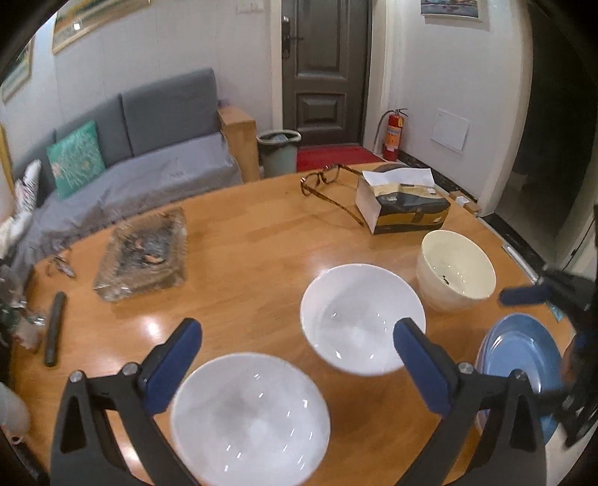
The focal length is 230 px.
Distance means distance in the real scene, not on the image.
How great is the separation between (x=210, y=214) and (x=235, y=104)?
1.270 metres

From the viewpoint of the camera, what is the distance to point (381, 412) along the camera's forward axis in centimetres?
17.3

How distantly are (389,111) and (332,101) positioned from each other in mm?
507

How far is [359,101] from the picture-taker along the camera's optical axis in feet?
5.642

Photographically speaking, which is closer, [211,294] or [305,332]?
[305,332]

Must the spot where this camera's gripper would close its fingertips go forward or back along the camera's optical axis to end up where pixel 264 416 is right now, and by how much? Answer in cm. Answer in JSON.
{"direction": "forward", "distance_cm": 3.5}

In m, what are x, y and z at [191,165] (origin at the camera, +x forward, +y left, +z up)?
(0.869, 0.467, 0.380)

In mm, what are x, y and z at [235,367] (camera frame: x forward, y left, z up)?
(163, 51, -92)

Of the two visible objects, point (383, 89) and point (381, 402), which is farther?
point (383, 89)

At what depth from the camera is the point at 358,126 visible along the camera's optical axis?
1.913 m

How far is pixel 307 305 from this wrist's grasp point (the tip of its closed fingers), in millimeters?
76

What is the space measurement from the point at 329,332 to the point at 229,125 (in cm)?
81.6

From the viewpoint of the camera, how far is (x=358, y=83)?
1.582 m

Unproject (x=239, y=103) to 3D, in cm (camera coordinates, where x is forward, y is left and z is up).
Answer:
(125.5, 38.9, 99.4)

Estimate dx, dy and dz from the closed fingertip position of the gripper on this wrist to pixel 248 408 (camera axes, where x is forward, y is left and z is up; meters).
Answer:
(0.038, 0.044, -0.105)

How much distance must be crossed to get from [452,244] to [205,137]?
1.350 meters

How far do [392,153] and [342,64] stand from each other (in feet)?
2.974

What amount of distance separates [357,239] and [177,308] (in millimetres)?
283

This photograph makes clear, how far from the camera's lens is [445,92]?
3.552 ft

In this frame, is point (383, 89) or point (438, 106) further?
point (383, 89)

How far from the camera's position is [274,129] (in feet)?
4.889

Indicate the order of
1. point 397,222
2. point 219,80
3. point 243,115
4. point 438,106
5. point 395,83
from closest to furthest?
point 397,222
point 243,115
point 219,80
point 438,106
point 395,83

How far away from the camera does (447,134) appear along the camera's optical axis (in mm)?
1253

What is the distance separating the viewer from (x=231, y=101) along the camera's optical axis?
1.223 m

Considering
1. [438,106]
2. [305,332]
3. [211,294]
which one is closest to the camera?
[305,332]

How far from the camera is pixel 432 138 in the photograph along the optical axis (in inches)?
55.44

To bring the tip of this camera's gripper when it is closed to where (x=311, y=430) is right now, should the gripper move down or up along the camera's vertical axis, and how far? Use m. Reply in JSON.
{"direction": "down", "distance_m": 0.098}
